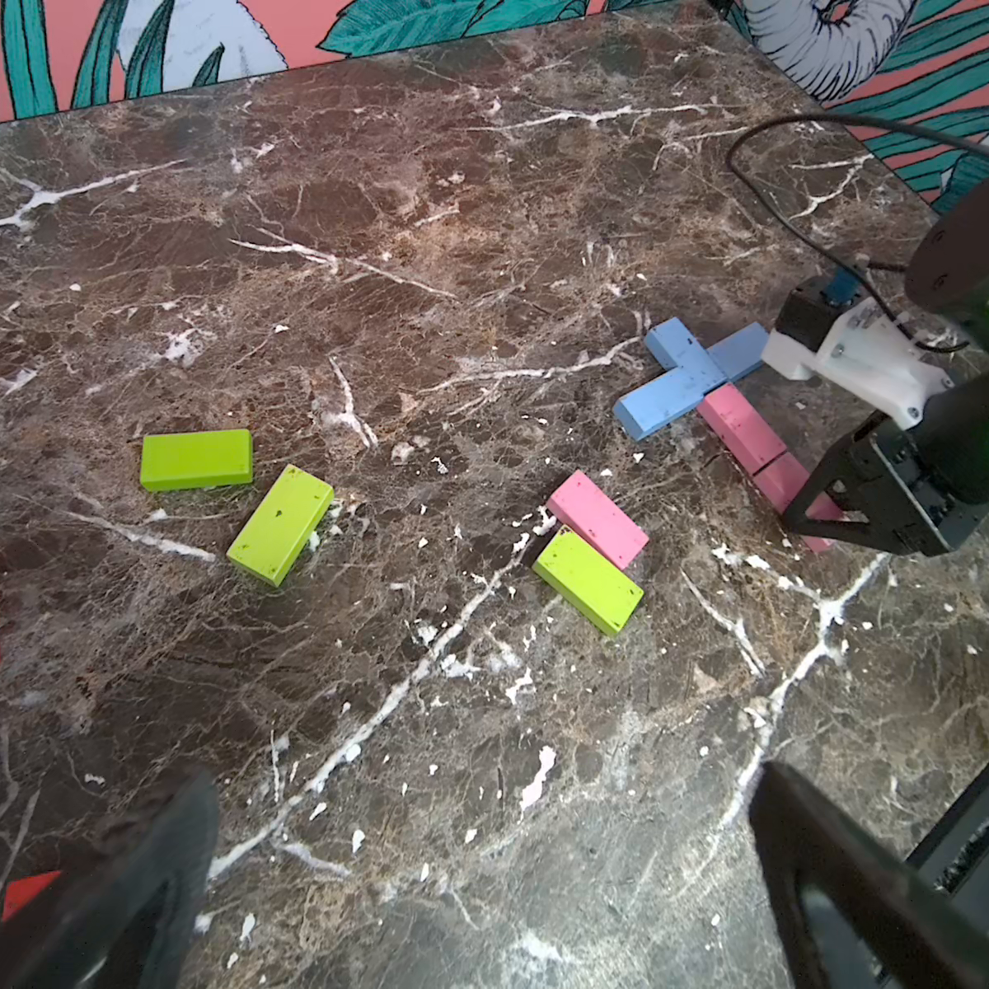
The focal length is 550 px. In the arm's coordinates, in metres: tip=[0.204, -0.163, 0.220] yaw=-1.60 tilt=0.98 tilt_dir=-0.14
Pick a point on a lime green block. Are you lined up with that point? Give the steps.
Lime green block: pixel (569, 564)
Where the gripper would land, going straight down: (413, 799)
Gap right in the picture ≈ 0.085 m
Gap up in the picture ≈ 0.115 m
Picture right, in the arm's axes = (cos(yaw), sin(yaw)) = (cos(-1.60), sin(-1.60)) = (-0.029, -1.000)
Picture up, in the arm's axes = (-sin(yaw), cos(yaw)) = (1.000, -0.029)
Move = gap right × picture right + gap up × picture up = 0.085 × (-0.029, -1.000) + 0.115 × (1.000, -0.029) = (0.113, -0.088) m
Goal = tip + move = (0.204, -0.163) + (0.113, -0.088) = (0.317, -0.251) m
Length of the move = √(0.113² + (-0.088)²) = 0.143 m
Lined up (within 0.02 m)? 0.143 ≥ 0.02, so no
